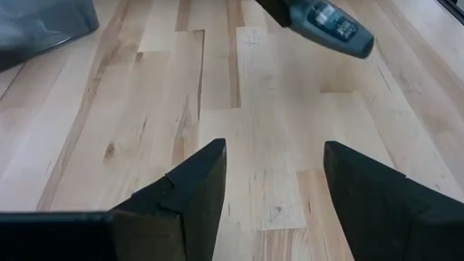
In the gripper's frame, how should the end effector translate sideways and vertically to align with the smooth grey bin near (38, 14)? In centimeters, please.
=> You'd move 27.2 cm left and 3.2 cm up.
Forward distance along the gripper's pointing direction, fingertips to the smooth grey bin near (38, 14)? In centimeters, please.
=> Approximately 27.6 cm.
